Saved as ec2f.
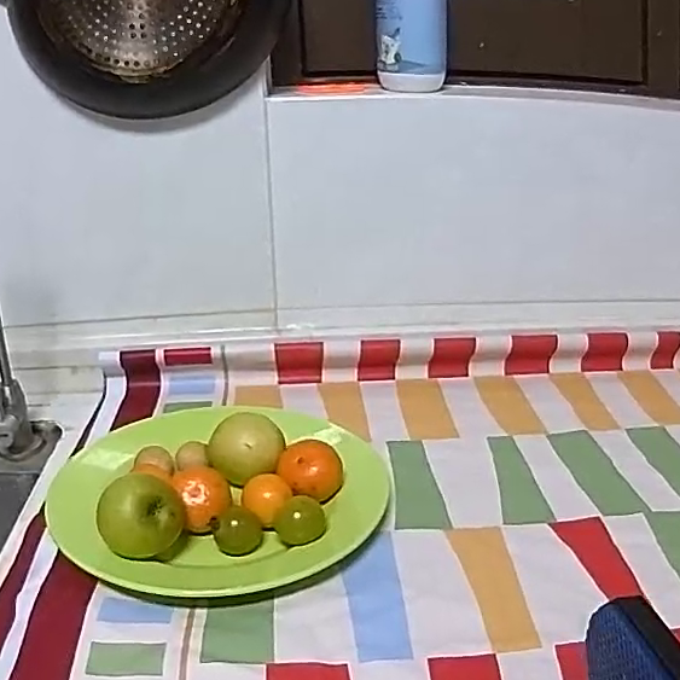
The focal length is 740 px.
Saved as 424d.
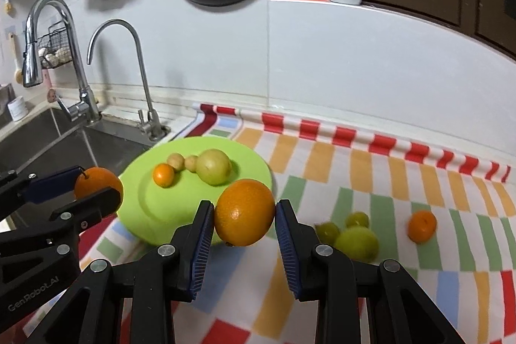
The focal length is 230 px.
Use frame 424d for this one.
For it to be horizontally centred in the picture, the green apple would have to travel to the left.
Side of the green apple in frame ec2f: left.
